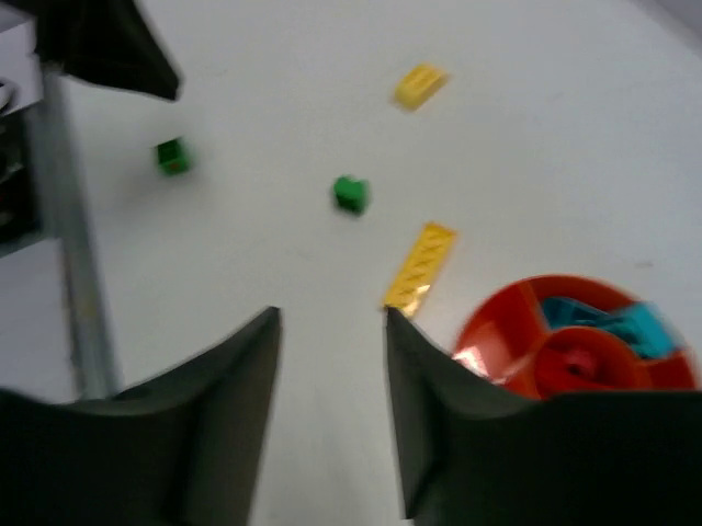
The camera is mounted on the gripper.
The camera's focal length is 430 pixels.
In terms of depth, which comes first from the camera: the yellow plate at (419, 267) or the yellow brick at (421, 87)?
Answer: the yellow plate
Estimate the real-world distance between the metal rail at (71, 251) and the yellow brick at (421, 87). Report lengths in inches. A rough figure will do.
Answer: roughly 17 in
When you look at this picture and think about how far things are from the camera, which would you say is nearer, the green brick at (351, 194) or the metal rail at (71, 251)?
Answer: the green brick
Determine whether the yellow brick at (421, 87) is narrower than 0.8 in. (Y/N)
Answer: N
